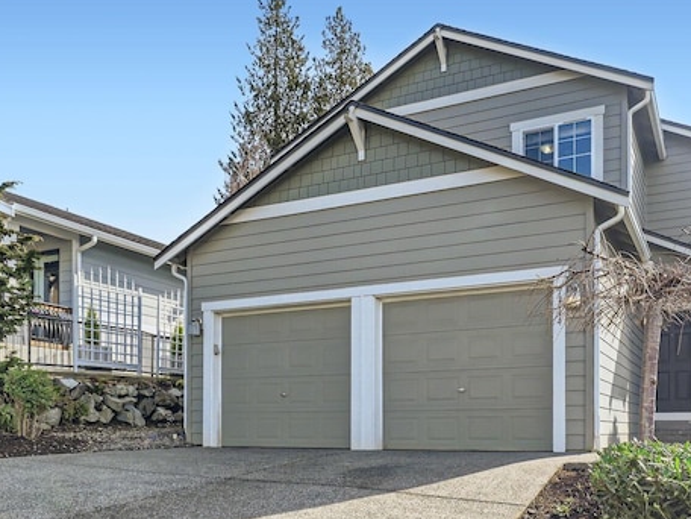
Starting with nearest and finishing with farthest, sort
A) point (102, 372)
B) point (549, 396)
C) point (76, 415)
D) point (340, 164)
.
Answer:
point (549, 396)
point (340, 164)
point (76, 415)
point (102, 372)

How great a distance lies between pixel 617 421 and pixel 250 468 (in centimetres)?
461

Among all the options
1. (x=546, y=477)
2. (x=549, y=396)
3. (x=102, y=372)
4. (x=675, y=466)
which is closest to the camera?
(x=675, y=466)

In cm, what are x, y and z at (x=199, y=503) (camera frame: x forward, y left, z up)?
(608, 125, -209)

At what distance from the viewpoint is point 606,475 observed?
157 inches

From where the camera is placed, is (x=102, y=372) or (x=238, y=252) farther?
(x=102, y=372)

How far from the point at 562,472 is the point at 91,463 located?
523 centimetres

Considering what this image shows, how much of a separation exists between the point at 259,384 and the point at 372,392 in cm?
197

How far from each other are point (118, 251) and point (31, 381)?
703 centimetres

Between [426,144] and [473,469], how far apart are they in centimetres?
437

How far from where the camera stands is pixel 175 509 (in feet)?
19.3

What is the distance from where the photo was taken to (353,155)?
1000cm

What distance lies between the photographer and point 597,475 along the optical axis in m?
4.08

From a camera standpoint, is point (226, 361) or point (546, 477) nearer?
point (546, 477)

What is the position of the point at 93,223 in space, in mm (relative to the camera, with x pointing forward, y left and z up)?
(16482, 5727, 805)

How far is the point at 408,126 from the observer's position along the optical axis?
937 centimetres

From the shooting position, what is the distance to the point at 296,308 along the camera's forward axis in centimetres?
1027

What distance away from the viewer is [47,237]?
1624 cm

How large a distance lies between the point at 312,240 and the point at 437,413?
10.0 feet

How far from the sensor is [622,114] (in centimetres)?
1097

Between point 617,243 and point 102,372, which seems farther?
point 102,372

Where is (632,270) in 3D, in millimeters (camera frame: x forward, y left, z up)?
(5592, -2346, -91)

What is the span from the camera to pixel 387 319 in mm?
9434
